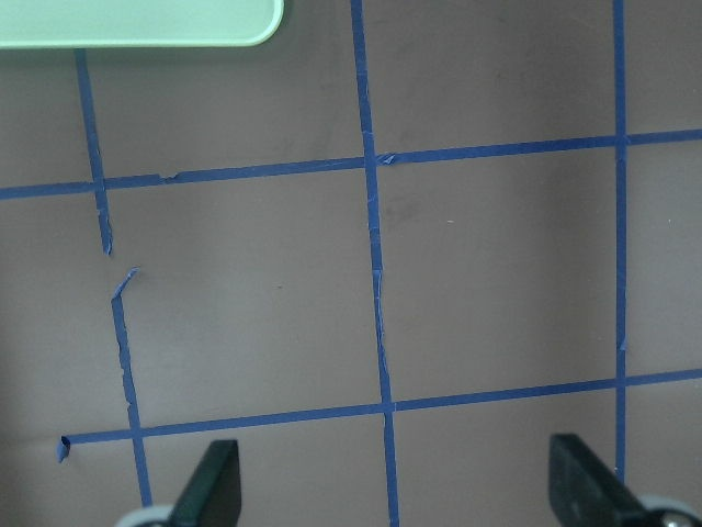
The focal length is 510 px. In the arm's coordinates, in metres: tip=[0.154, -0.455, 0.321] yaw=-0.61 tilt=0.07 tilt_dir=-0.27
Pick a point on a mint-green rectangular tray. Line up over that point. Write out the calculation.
Mint-green rectangular tray: at (132, 22)
Where the gripper would land: (347, 298)
Offset right in the picture ~ -0.178 m
Offset up in the picture ~ 0.245 m
Picture right, in the arm's axes = (cos(yaw), sin(yaw)) = (cos(-0.61), sin(-0.61)) = (0.820, -0.573)
Picture up, in the arm's axes = (-sin(yaw), cos(yaw)) = (0.573, 0.820)
Move = offset right * picture right + offset up * picture up = -0.178 * (0.820, -0.573) + 0.245 * (0.573, 0.820) = (-0.006, 0.303) m
Goal = tip + move = (0.154, -0.455) + (-0.006, 0.303) = (0.148, -0.152) m
Distance to move = sqrt((-0.006)**2 + 0.303**2) = 0.303 m
Already lined up (within 0.02 m)? 0.303 >= 0.02, so no
